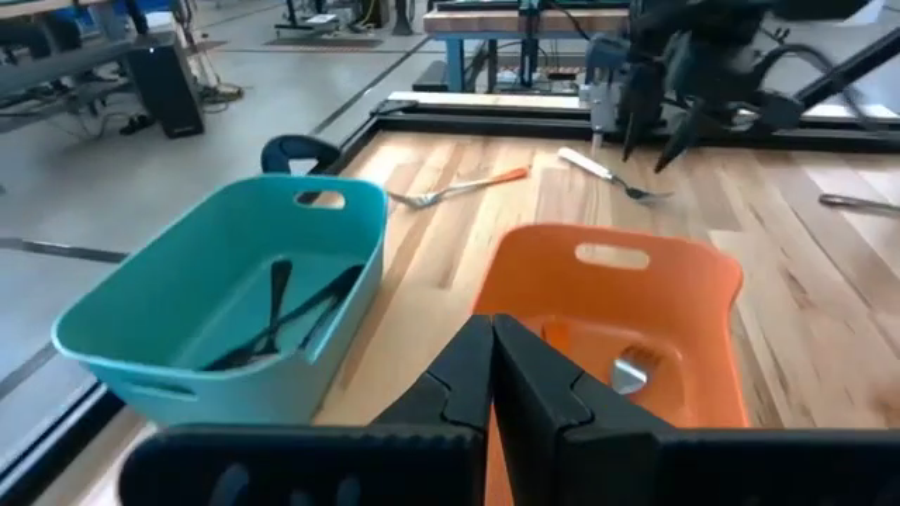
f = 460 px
Query: Splitting the image down the middle, would the right piece hold less or more of the orange bin at <611, 290> than the left piece?
Result: More.
Query: Suppose you trimmed away the left half of the picture. Would most of the orange bin at <611, 290> remain?
Result: Yes.
